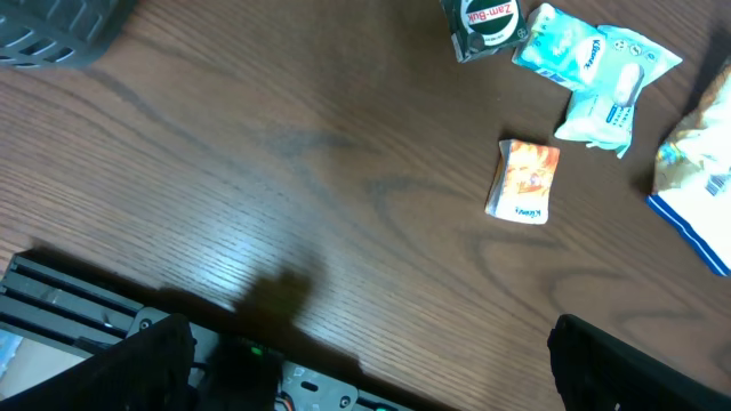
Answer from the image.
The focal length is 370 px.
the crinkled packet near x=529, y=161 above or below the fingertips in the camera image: above
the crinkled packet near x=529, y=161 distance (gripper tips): 0.29 metres
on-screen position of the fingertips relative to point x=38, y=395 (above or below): above
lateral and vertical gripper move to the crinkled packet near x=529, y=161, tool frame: 0.15 metres right and 0.04 metres down
